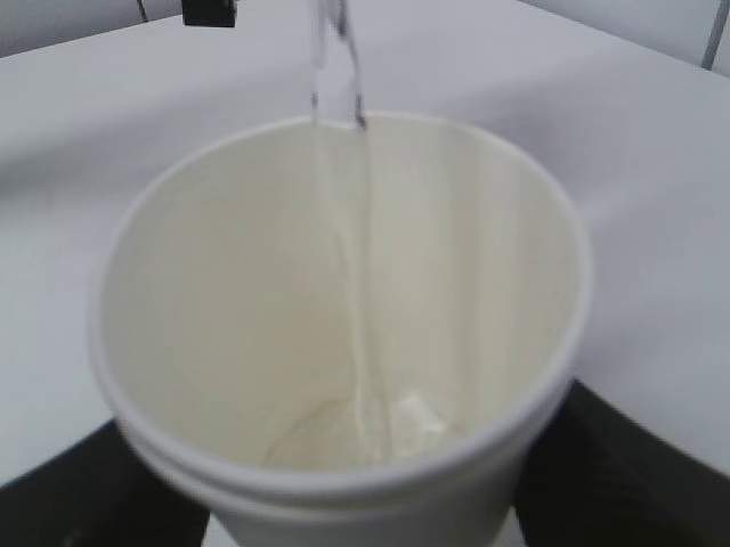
Question: What's the distance from my viewpoint to point (130, 166)?
Answer: Roughly 37.7 centimetres.

Question: In terms of distance from the camera, by what margin does point (477, 37) exceed point (616, 181)?
Answer: Roughly 17.9 centimetres.

Question: How far away from the viewer does point (528, 88) sit?
Answer: Roughly 39.9 centimetres.

Question: From the camera's point of view, which is nearer: point (169, 45) or point (457, 95)?
Answer: Point (457, 95).

